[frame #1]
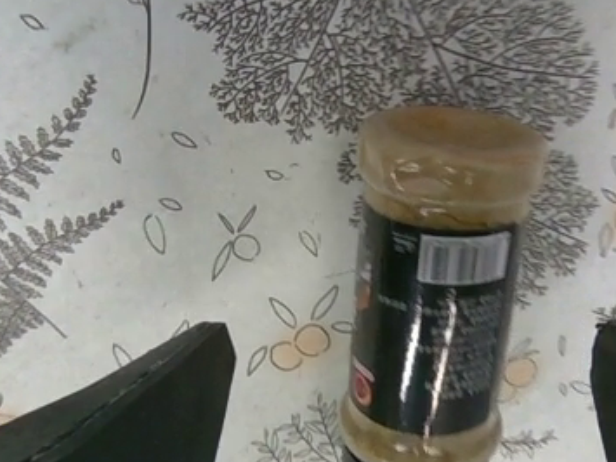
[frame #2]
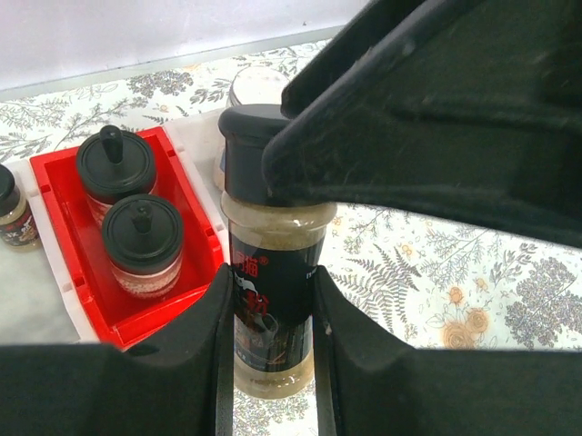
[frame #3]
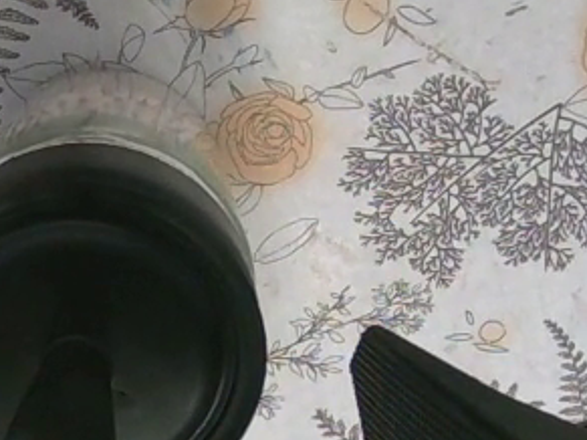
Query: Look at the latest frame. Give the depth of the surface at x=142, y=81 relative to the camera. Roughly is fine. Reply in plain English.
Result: The surface at x=142, y=81 appears at a camera distance of 23 cm.
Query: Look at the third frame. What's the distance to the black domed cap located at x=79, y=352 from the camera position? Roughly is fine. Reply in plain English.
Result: From the lens, the black domed cap located at x=79, y=352 is about 13 cm away.
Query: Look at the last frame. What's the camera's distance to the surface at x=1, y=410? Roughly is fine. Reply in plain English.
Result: From the lens, the surface at x=1, y=410 is about 13 cm away.
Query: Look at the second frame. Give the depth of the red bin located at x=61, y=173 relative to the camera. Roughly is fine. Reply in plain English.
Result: Looking through the camera, the red bin located at x=61, y=173 is about 34 cm away.
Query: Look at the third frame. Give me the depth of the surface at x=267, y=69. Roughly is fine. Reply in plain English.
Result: The surface at x=267, y=69 appears at a camera distance of 24 cm.
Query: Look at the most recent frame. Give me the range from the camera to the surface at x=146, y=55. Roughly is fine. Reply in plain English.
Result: Looking through the camera, the surface at x=146, y=55 is about 23 cm away.
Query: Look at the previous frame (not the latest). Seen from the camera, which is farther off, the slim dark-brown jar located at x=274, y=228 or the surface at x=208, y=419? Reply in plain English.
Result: Seen from the camera, of the slim dark-brown jar located at x=274, y=228 and the surface at x=208, y=419 the further one is the slim dark-brown jar located at x=274, y=228.
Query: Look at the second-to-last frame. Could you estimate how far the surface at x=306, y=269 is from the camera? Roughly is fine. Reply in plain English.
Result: The estimated depth of the surface at x=306, y=269 from the camera is 13 cm.
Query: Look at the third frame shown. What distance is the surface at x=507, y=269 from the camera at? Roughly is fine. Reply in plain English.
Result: The estimated depth of the surface at x=507, y=269 from the camera is 27 cm.
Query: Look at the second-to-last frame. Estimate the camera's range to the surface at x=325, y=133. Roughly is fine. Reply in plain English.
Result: The distance from the camera to the surface at x=325, y=133 comes out to 9 cm.
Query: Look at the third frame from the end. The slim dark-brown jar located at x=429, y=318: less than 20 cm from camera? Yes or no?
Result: Yes.
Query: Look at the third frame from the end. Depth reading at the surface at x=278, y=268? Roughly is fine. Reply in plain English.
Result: The camera is separated from the surface at x=278, y=268 by 19 cm.
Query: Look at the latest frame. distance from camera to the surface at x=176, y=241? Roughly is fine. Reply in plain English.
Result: The range from the camera to the surface at x=176, y=241 is 13 cm.
